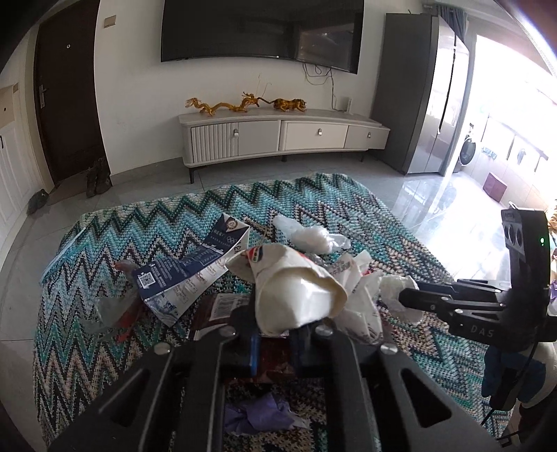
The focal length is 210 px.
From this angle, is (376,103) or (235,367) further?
(376,103)

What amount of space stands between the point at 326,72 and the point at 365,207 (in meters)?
1.681

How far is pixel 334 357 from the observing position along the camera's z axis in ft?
0.208

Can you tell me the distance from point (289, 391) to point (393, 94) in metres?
2.311

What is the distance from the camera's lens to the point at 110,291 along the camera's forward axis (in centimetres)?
19.3

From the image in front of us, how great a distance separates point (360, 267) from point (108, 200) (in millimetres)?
1561

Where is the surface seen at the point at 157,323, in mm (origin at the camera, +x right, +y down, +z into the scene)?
(-120, 90, 179)

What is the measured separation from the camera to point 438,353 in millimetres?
163

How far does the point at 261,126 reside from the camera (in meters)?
1.238

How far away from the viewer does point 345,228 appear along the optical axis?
0.313 metres

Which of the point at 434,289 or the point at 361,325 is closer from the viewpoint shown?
the point at 361,325

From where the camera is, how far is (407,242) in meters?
0.299

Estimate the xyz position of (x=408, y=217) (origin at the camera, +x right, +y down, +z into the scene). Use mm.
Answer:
(881, -113, 1225)

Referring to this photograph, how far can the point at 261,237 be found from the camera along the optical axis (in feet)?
0.938

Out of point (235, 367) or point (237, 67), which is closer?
point (235, 367)

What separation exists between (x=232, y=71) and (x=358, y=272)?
152.3 cm

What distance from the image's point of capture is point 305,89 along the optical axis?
143.4cm

